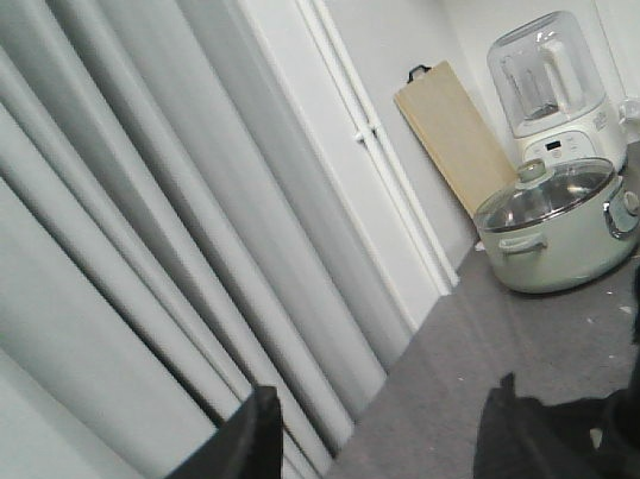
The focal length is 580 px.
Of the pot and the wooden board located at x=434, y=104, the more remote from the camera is the wooden board.
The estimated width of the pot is 0.24 metres.
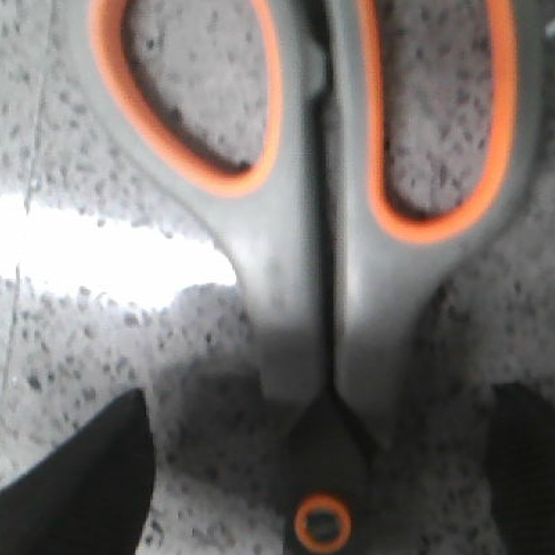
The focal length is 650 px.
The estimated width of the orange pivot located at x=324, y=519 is 0.01 metres.
